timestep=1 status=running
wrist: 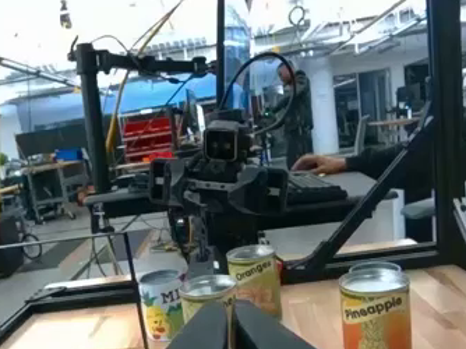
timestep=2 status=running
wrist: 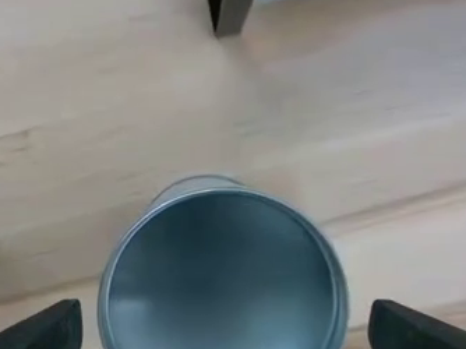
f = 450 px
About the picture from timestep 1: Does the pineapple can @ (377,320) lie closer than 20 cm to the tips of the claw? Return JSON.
{"answer": false}
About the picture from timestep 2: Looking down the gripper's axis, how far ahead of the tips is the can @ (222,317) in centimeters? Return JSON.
{"answer_cm": 1.6}
